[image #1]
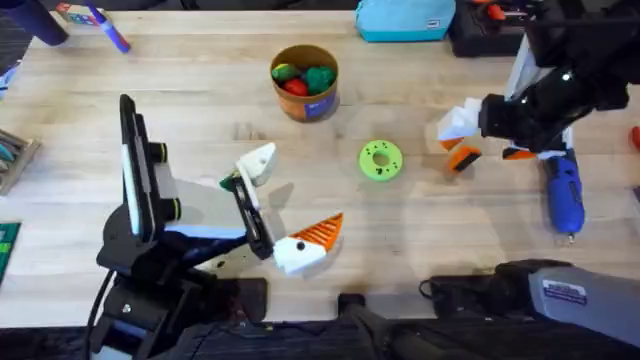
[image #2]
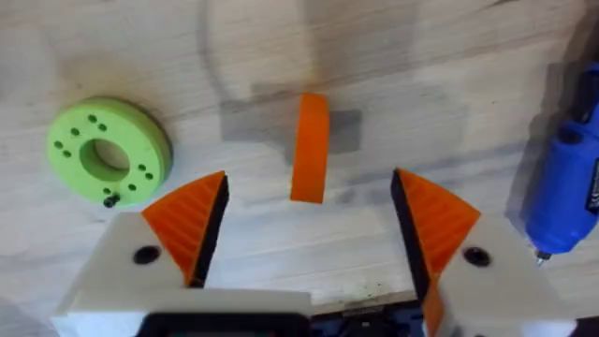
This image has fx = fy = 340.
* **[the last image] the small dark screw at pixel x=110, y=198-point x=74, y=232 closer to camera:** the small dark screw at pixel x=110, y=198
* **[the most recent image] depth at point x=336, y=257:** 33.5 centimeters
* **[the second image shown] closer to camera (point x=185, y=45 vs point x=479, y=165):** point x=185, y=45
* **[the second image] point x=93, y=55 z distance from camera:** 24.6 centimeters
